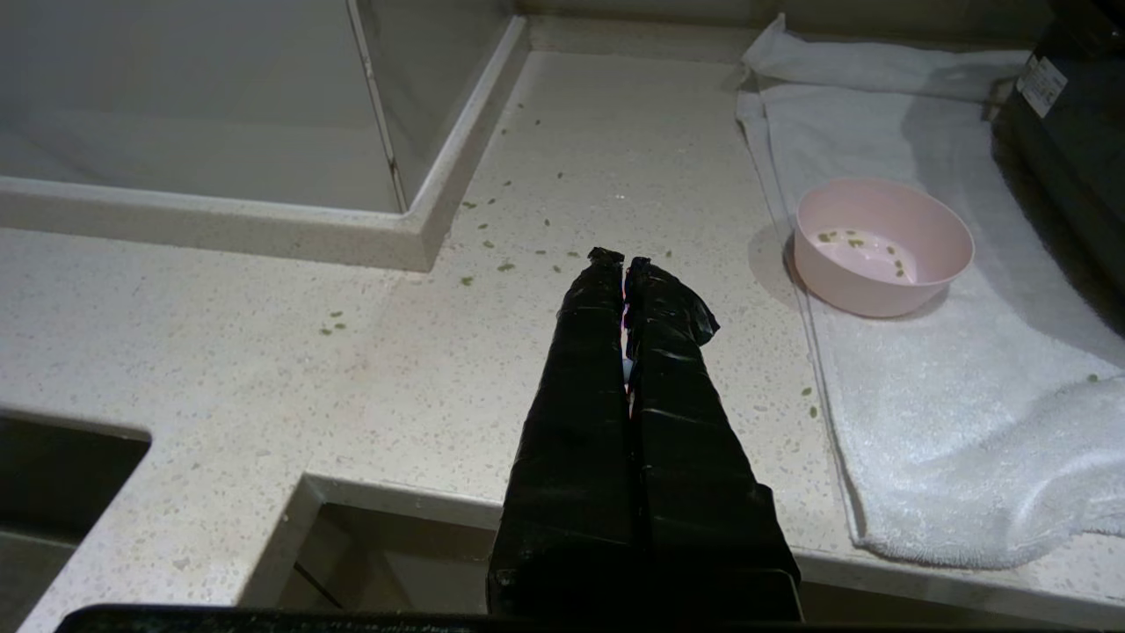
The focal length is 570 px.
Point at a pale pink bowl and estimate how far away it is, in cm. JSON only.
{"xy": [881, 240], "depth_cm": 46.3}
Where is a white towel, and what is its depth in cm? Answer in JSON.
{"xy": [978, 423], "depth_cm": 35.2}
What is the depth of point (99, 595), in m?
0.29
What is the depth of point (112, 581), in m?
0.29
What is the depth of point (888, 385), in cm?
37.4
